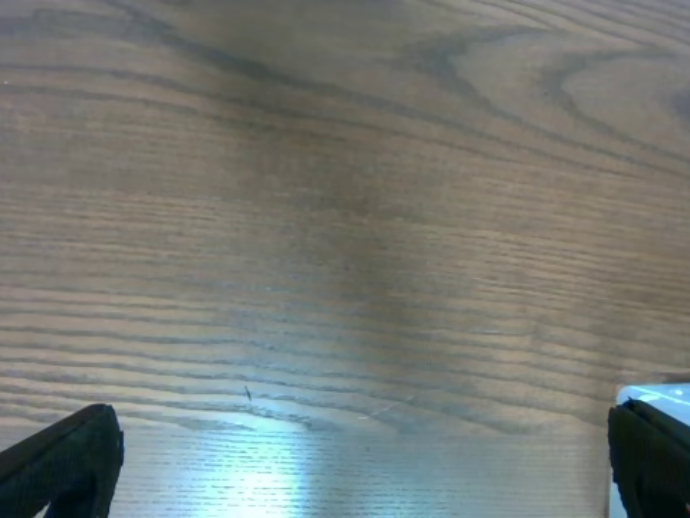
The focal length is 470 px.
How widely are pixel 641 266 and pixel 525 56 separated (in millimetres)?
178

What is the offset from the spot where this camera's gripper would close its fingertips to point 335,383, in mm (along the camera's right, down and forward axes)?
(-13, 49, 217)

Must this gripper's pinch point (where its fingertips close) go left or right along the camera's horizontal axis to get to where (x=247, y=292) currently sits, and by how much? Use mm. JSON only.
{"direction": "left", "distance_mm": 69}

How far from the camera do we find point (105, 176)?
299 mm

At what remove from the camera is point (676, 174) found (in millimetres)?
335

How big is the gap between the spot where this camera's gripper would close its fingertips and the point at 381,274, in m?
0.222

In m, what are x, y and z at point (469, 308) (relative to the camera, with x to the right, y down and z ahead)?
(0.087, 0.035, 0.320)

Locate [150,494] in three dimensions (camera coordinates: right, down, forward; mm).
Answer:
(-121, 147, 301)

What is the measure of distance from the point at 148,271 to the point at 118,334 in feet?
0.141

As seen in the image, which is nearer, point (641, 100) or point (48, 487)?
point (48, 487)

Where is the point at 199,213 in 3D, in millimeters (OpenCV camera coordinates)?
(-92, -29, 304)

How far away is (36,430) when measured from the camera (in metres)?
0.295

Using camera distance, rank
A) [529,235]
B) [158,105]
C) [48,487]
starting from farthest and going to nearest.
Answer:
[529,235] → [158,105] → [48,487]

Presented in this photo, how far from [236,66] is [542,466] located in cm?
34.7

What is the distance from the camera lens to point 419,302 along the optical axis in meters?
0.317

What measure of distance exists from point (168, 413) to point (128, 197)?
137 millimetres

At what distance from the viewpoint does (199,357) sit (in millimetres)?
304

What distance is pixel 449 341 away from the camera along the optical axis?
319 millimetres

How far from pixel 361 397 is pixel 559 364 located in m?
0.146

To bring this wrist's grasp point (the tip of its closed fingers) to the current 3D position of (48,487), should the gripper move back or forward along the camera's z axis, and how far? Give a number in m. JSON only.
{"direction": "back", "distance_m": 0.021}

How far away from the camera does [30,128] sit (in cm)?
29.6

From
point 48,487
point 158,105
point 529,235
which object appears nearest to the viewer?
point 48,487

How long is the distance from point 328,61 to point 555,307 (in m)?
0.233

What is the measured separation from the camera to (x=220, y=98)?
1.003ft

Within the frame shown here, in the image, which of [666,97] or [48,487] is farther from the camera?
[666,97]

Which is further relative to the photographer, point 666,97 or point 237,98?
point 666,97

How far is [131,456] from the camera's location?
0.307 feet
